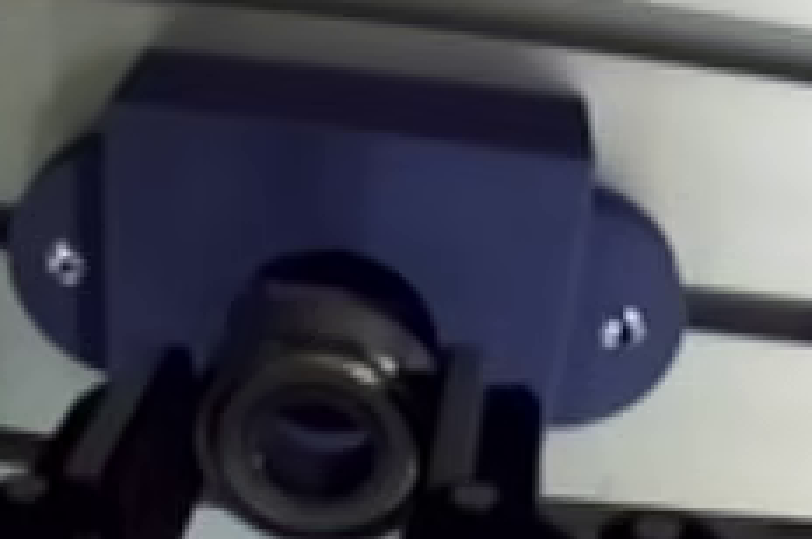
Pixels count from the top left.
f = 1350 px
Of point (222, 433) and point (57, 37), point (57, 37) is lower.
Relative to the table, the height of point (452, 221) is 24 millimeters.
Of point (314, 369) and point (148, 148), point (148, 148) is lower.
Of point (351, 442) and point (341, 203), point (351, 442) is higher.
